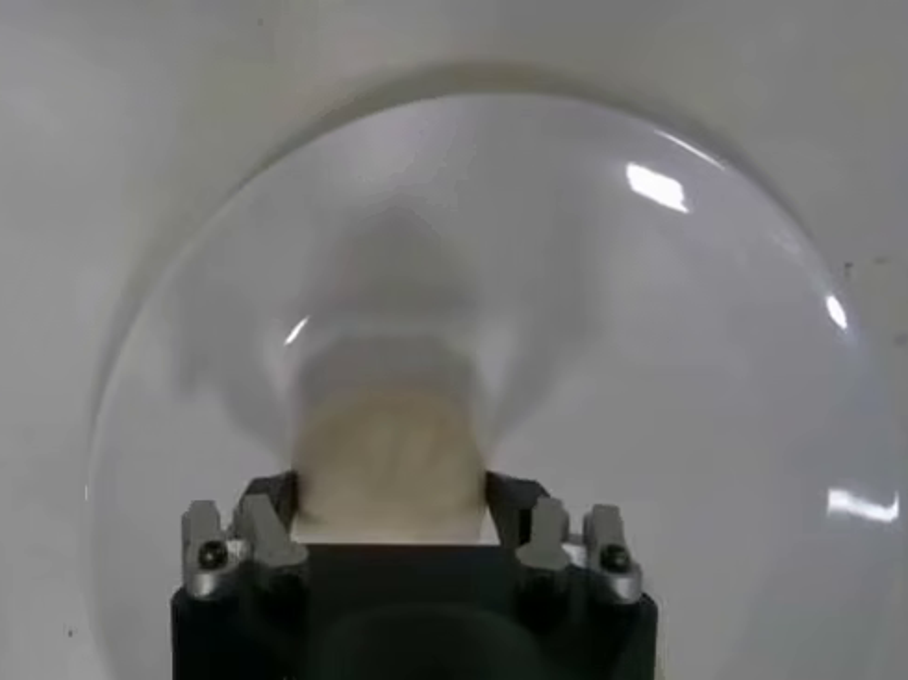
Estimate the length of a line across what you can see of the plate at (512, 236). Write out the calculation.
Real span ≈ 31.1 cm
Edge pixels: (106, 388), (881, 388)
Span in pixels = 881 - 106 = 775 px
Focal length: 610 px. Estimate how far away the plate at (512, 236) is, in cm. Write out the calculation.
Depth = focal length × real span / span in pixels = 610 × 31.1 / 775 = 24.5 cm
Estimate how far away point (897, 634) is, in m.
0.265
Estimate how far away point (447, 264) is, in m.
0.238
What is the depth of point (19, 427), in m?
0.235
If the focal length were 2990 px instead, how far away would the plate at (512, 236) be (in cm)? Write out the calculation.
Depth = focal length × real span / span in pixels = 2990 × 31.1 / 775 = 120.0 cm
